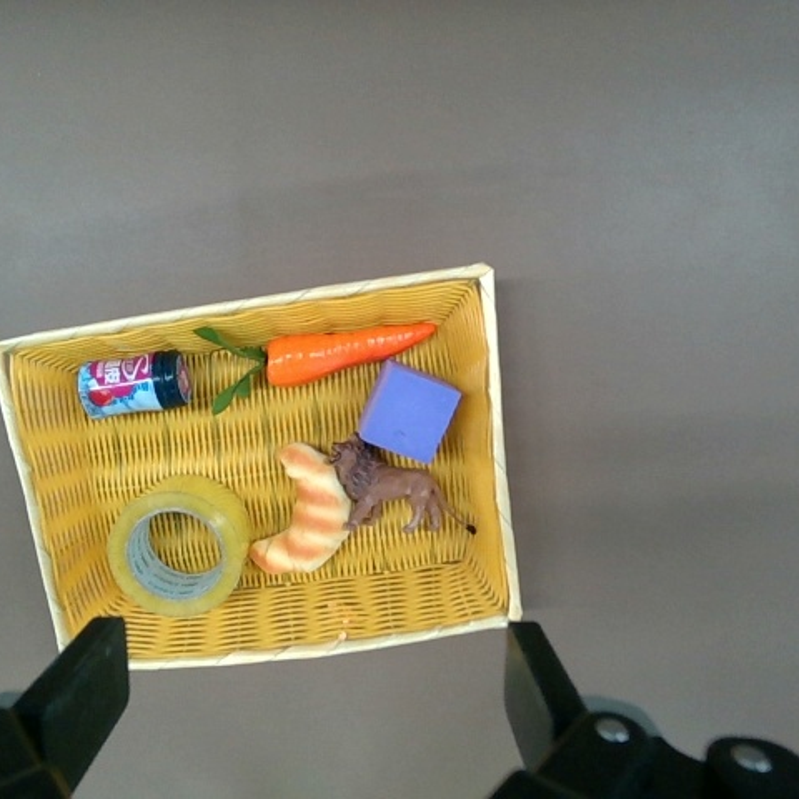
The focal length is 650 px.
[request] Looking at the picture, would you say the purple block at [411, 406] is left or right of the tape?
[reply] right
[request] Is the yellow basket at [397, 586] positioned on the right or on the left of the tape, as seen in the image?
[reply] right
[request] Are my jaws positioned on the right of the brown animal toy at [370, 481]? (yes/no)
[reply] no
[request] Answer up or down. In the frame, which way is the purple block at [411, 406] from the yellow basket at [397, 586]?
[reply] up
